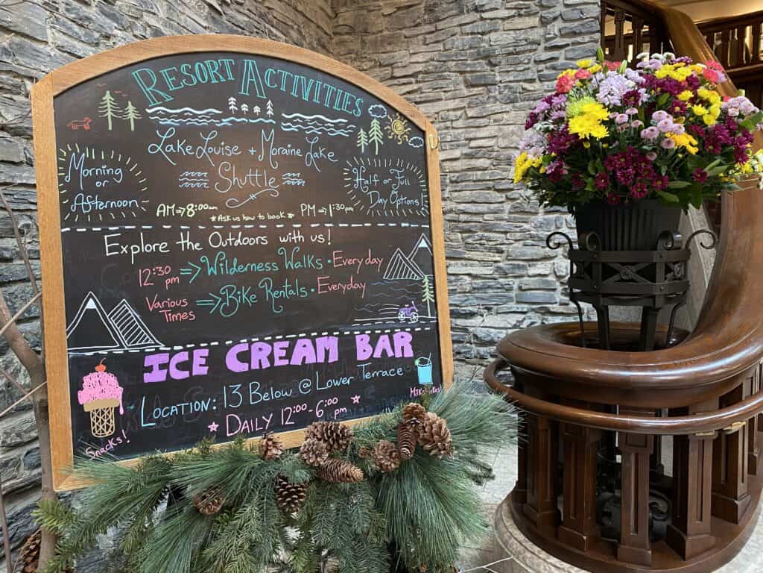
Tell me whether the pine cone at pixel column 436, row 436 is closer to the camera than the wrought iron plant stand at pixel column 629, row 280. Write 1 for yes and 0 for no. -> 1
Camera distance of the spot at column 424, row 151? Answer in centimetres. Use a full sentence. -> Along the camera's viewing axis, the spot at column 424, row 151 is 171.5 cm out.
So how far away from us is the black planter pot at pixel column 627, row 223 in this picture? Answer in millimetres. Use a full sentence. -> The black planter pot at pixel column 627, row 223 appears at a camera distance of 1605 mm.
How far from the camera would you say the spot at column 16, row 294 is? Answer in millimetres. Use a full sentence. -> The range from the camera to the spot at column 16, row 294 is 2033 mm.
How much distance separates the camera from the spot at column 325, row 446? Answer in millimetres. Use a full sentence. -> Relative to the camera, the spot at column 325, row 446 sits at a depth of 1292 mm.
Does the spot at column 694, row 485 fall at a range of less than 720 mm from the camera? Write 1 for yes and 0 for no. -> 0
